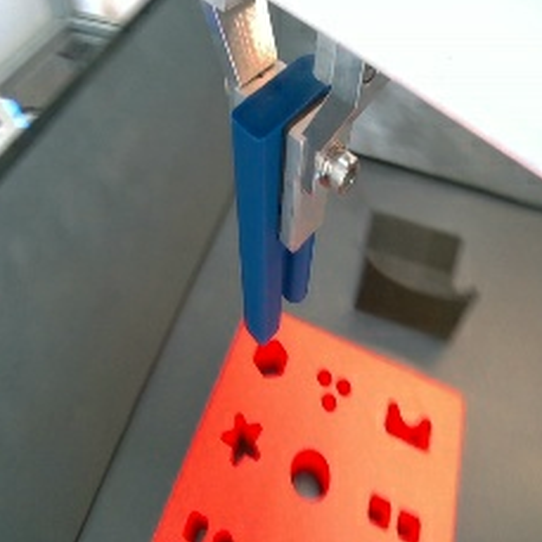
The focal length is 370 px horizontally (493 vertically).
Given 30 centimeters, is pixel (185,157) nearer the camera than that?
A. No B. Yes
A.
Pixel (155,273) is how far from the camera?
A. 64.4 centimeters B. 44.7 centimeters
B.
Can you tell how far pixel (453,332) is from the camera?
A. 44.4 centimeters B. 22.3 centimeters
A.
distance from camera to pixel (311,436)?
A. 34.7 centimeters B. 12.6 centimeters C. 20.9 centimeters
A.
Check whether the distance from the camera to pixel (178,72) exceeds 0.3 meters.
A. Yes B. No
A.
